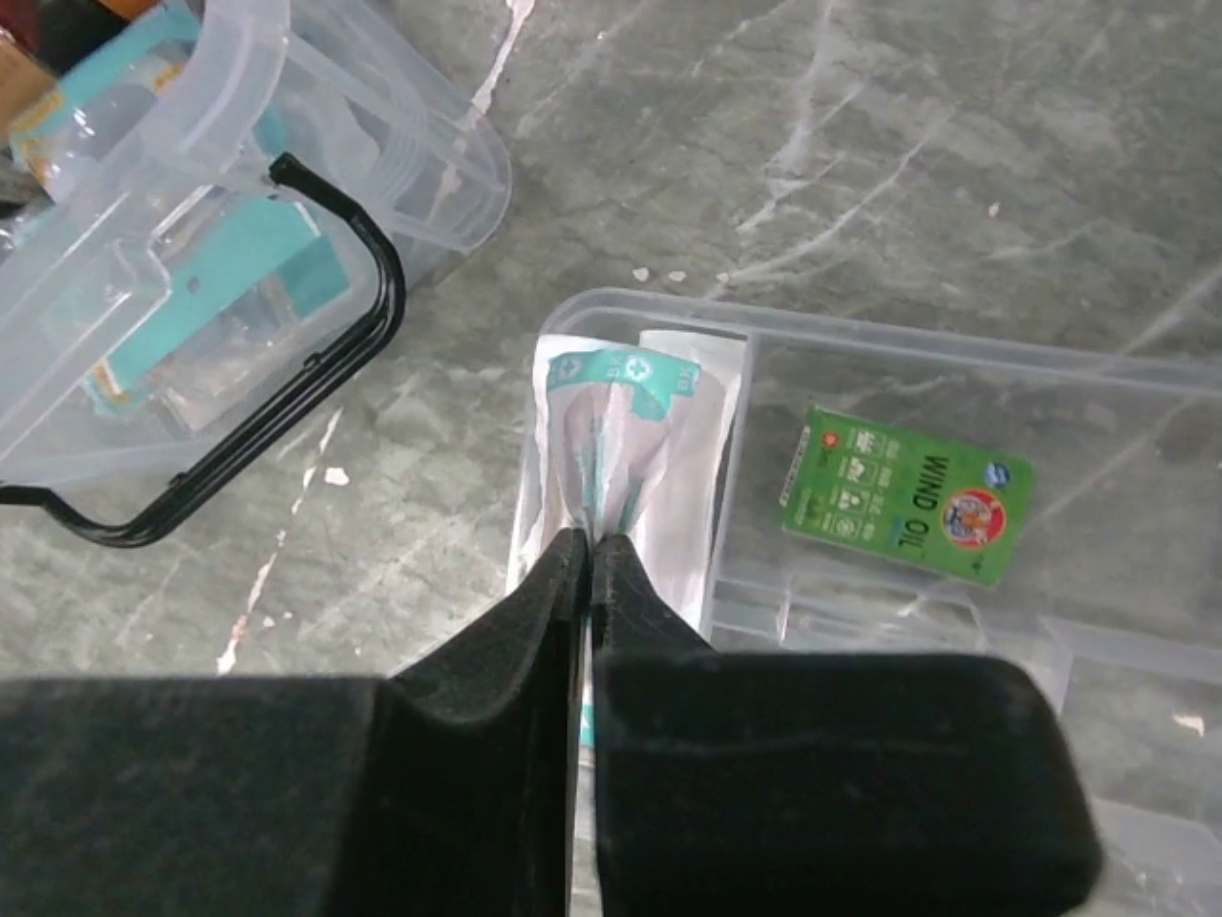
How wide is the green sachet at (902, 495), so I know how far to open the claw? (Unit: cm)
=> 3
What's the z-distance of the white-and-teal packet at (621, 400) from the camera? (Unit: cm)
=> 16
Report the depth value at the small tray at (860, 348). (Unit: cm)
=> 21
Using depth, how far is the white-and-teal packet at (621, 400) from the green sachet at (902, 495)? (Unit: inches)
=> 3
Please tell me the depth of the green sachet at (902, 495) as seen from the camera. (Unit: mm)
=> 190
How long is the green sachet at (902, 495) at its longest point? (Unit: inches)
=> 2
